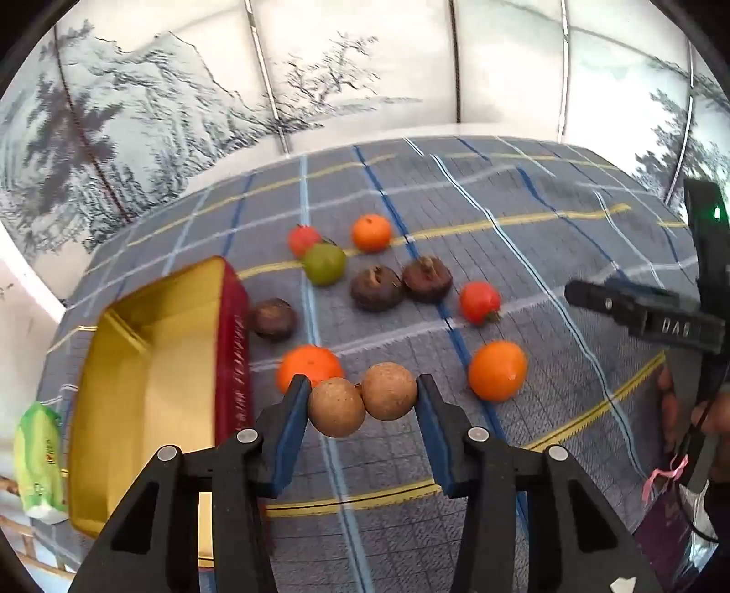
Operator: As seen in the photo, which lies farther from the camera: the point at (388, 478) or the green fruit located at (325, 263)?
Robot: The green fruit located at (325, 263) is deeper.
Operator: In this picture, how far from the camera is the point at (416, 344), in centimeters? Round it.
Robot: Looks like 20 centimeters.
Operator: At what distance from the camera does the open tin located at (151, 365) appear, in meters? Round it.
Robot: The open tin located at (151, 365) sits about 0.22 meters away.
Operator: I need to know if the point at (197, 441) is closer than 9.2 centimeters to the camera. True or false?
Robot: False
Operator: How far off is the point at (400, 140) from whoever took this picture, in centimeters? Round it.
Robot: Roughly 48 centimeters.
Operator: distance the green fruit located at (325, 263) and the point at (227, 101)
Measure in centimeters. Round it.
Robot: Around 60 centimeters, point to point.
